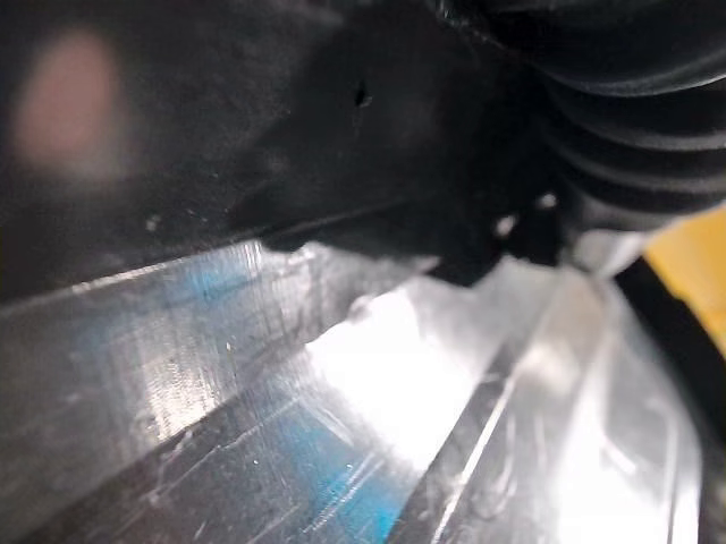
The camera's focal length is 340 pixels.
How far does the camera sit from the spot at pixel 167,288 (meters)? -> 0.054 m
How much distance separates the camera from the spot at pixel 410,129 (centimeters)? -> 7.4 cm
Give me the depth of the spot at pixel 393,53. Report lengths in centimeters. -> 6.0 cm
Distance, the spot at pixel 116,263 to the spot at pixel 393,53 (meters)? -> 0.056 m
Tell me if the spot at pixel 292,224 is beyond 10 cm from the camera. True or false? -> False
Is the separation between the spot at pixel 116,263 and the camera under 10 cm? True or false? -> True
